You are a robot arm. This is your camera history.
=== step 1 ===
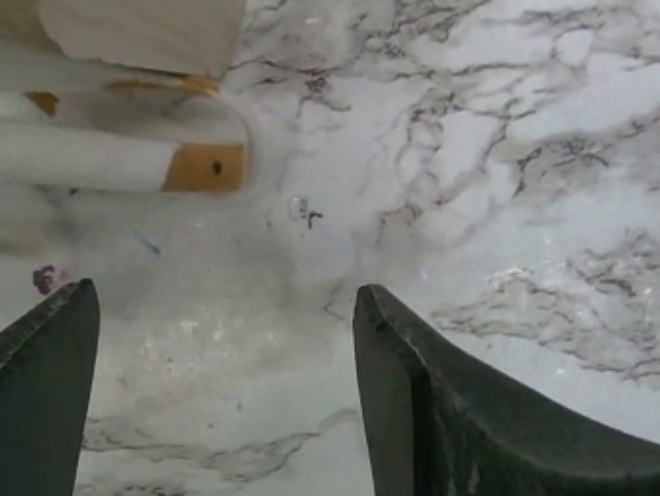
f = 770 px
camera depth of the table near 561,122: 0.220 metres
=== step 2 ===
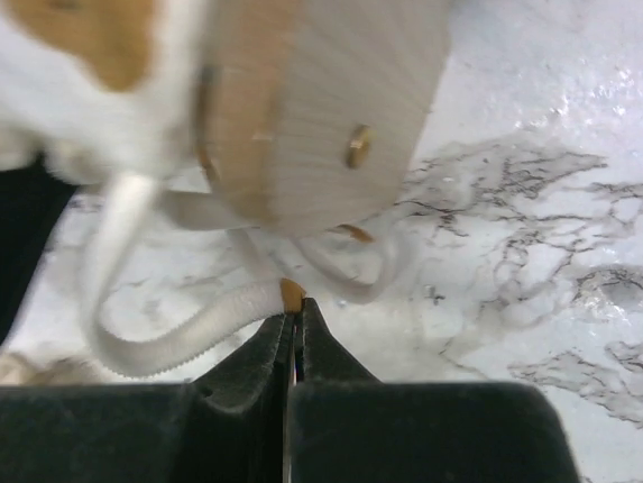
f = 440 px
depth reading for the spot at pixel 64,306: 0.299 metres
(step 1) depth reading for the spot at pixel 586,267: 0.228 metres
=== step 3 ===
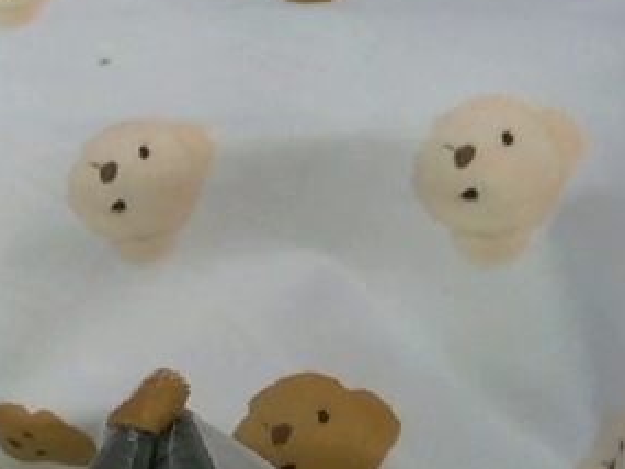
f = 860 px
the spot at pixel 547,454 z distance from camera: 0.199 metres
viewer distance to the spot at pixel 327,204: 0.209 metres
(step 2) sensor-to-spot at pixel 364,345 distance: 0.229 metres
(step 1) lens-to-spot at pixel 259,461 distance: 0.244 metres
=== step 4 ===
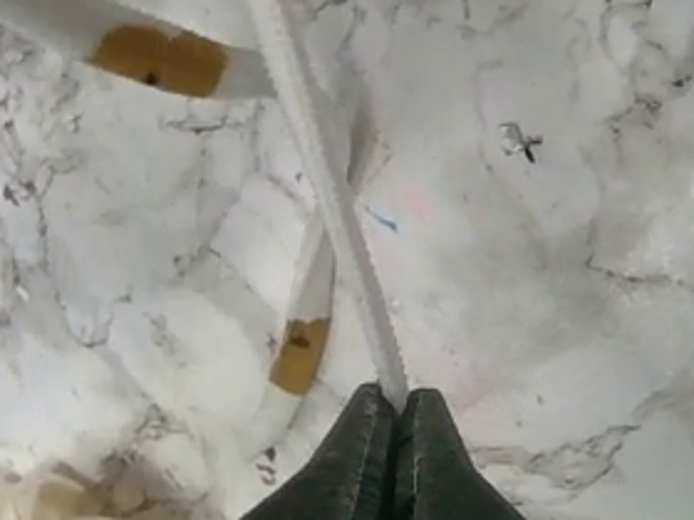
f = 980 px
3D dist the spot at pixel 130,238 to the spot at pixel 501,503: 0.248 metres
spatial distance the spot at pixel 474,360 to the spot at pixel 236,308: 0.090 metres
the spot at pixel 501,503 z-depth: 0.095 metres
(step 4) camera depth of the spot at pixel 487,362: 0.237 metres
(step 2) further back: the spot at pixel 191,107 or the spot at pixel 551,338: the spot at pixel 551,338
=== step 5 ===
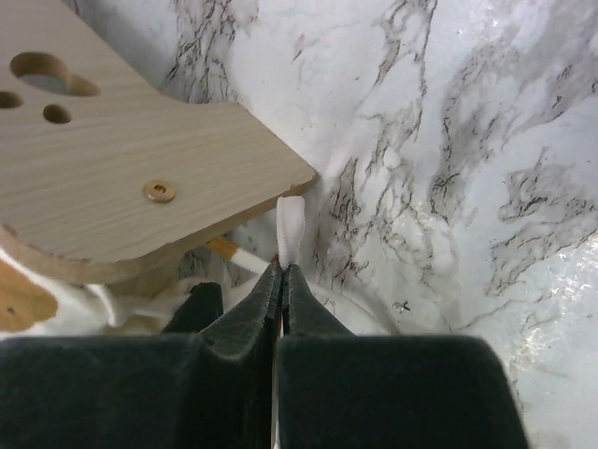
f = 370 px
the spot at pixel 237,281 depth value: 0.279 metres
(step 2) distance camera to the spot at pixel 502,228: 0.199 metres
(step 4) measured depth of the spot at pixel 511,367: 0.232 metres
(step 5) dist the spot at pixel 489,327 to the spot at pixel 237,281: 0.172 metres
